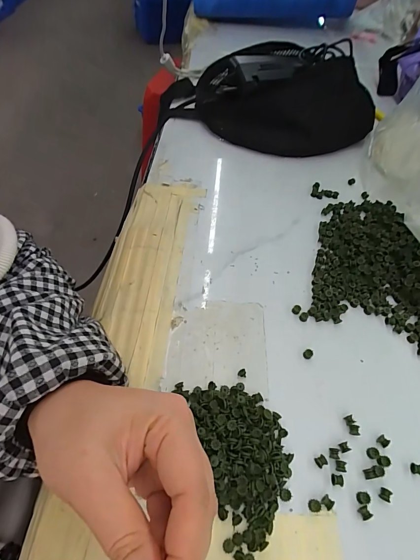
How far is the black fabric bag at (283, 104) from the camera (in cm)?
45.0
